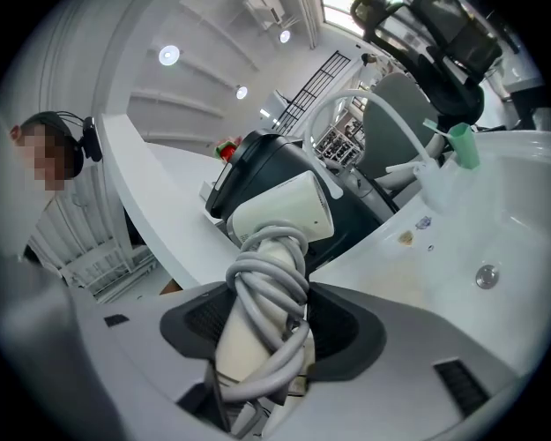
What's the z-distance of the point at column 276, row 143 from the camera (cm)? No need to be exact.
50 cm.
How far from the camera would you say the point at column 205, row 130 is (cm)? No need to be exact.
Estimated at 440 cm.
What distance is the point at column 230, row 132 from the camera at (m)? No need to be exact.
The point at column 230, row 132 sits about 5.22 m away.
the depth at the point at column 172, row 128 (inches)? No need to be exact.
That's 126 in.
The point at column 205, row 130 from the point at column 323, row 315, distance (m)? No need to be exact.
Roughly 6.43 m in a straight line.
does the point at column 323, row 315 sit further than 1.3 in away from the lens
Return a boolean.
true
